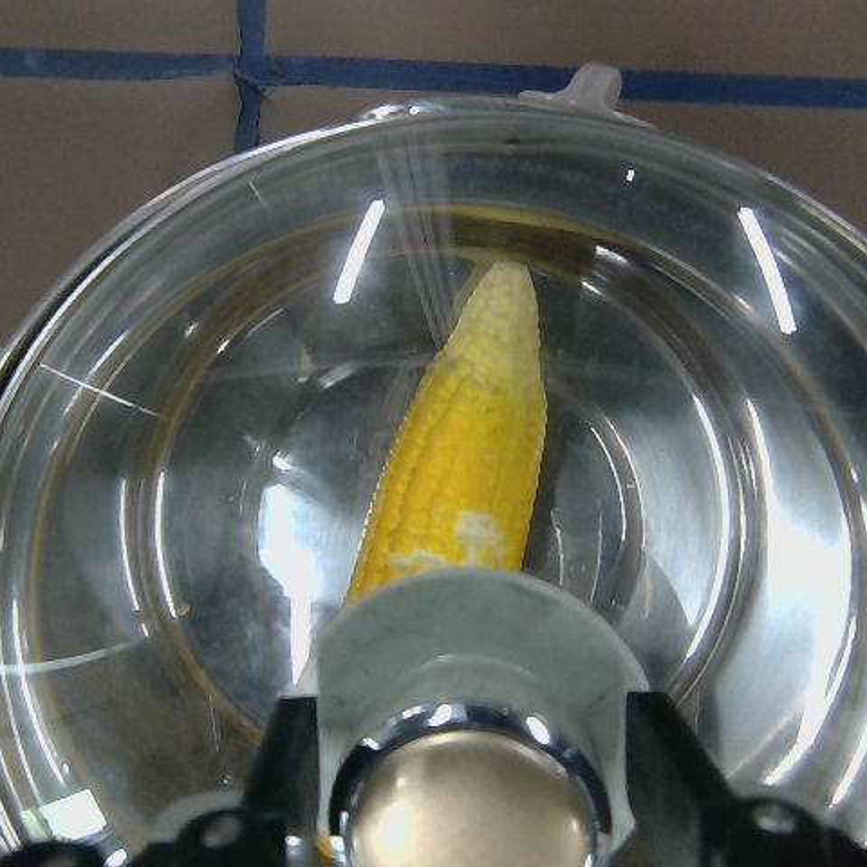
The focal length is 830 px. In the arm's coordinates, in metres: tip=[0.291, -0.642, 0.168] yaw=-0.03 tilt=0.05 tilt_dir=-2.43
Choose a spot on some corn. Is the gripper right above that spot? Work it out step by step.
Corn: pixel (459, 479)
Going straight down, the gripper lands at: (472, 741)
Error right in the picture ≈ -0.001 m
Error up in the picture ≈ 0.037 m
Picture right, in the arm's axes = (cos(yaw), sin(yaw)) = (cos(-0.03), sin(-0.03)) = (1.000, -0.030)
Picture up, in the arm's axes = (-sin(yaw), cos(yaw)) = (0.030, 1.000)
Move = error right * picture right + error up * picture up = -0.001 * (1.000, -0.030) + 0.037 * (0.030, 1.000) = (0.000, 0.037) m
Goal = tip + move = (0.291, -0.642) + (0.000, 0.037) = (0.291, -0.605) m
Length of the move = sqrt(0.000^2 + 0.037^2) = 0.037 m
Lined up (within 0.02 m)? 0.037 >= 0.02, so no
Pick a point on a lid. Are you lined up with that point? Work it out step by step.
Lid: pixel (759, 495)
Going straight down, the gripper lands at: (472, 741)
Error right in the picture ≈ 0.091 m
Error up in the picture ≈ 0.026 m
Picture right, in the arm's axes = (cos(yaw), sin(yaw)) = (cos(-0.03), sin(-0.03)) = (1.000, -0.030)
Picture up, in the arm's axes = (-sin(yaw), cos(yaw)) = (0.030, 1.000)
Move = error right * picture right + error up * picture up = 0.091 * (1.000, -0.030) + 0.026 * (0.030, 1.000) = (0.092, 0.023) m
Goal = tip + move = (0.291, -0.642) + (0.092, 0.023) = (0.383, -0.619) m
Length of the move = sqrt(0.092^2 + 0.023^2) = 0.095 m
Lined up (within 0.02 m)? 0.095 >= 0.02, so no
